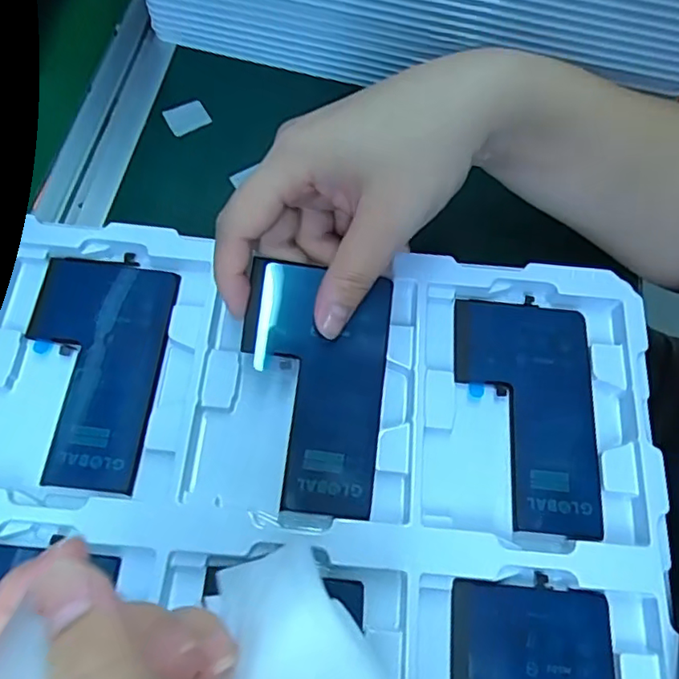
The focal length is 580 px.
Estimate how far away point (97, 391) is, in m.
0.268
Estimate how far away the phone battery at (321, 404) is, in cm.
25.6
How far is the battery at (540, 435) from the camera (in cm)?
27.1
